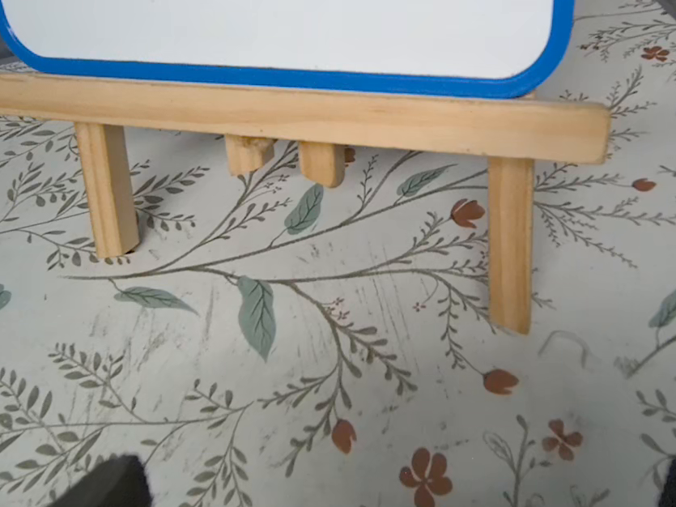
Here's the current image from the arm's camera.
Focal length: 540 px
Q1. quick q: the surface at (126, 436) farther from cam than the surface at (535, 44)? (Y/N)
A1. Y

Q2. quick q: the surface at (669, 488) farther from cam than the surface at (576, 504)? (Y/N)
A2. N

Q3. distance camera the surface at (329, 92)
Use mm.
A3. 171 millimeters

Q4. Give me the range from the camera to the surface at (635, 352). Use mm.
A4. 190 millimeters

